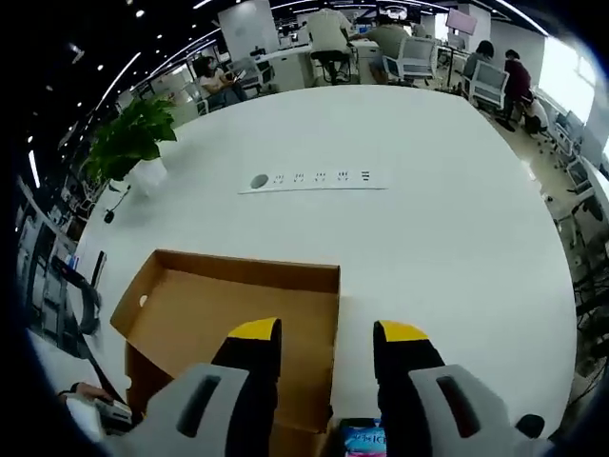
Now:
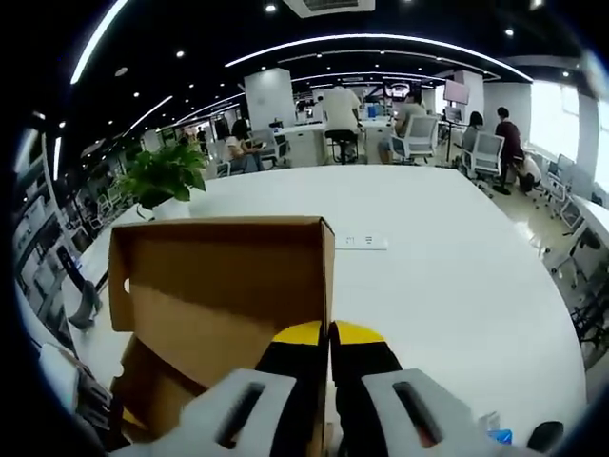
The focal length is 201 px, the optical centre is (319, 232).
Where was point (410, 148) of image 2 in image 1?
[405, 68]
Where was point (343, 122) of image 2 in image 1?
[331, 42]
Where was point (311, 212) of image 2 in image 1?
[296, 144]
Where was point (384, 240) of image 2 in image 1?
[383, 177]
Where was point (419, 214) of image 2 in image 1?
[424, 145]
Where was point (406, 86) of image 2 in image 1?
[403, 9]
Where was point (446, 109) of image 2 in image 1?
[448, 35]
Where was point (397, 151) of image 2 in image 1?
[392, 72]
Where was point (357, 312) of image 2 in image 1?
[352, 274]
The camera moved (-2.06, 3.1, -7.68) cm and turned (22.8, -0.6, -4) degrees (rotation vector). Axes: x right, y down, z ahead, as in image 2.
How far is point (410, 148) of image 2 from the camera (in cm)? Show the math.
Match in image 1: (405, 68)
Lens distortion: too large to triangulate
Depth ~ 214.3 cm
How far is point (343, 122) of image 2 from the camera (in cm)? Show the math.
Match in image 1: (331, 42)
Lens distortion: too large to triangulate
Depth ~ 223.2 cm
